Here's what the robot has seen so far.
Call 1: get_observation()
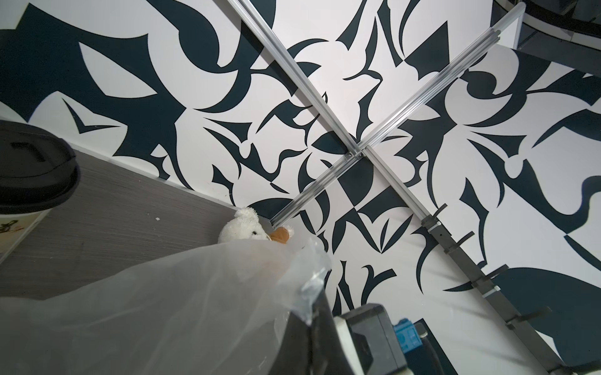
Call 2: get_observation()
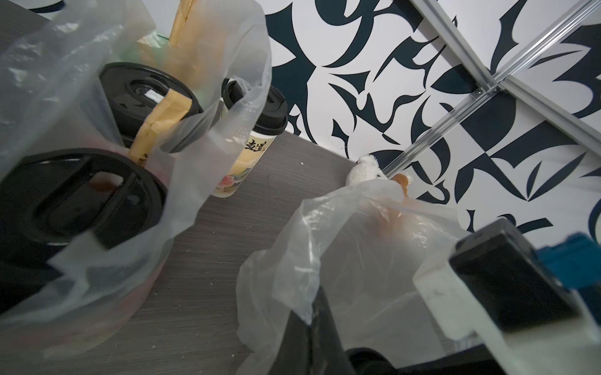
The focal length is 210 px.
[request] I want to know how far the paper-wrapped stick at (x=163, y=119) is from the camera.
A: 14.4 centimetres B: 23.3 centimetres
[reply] A
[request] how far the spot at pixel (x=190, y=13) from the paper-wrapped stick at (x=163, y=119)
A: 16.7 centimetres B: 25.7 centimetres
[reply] A
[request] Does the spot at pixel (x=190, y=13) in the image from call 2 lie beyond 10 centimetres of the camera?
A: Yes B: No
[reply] A
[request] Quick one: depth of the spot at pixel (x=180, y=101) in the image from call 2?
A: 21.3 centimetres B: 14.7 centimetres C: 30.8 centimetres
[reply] B
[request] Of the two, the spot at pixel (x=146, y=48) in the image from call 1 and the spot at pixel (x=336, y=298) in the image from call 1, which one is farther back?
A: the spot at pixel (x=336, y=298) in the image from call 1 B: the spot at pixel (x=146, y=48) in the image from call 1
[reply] A
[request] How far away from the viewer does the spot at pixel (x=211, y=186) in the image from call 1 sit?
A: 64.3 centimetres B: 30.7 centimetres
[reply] A
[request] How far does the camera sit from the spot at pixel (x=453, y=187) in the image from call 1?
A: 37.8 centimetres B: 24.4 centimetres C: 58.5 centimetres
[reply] C
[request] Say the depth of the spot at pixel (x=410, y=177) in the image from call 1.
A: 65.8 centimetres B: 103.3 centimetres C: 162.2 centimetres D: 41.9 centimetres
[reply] A
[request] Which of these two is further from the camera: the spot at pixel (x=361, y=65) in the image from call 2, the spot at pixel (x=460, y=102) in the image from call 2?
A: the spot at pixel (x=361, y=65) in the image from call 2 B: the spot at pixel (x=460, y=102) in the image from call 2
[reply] B
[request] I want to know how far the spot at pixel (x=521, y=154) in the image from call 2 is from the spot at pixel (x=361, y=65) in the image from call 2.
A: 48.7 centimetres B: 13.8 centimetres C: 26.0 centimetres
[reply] A
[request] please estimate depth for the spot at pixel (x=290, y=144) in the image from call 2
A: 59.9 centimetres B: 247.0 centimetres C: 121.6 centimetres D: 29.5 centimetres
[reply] A
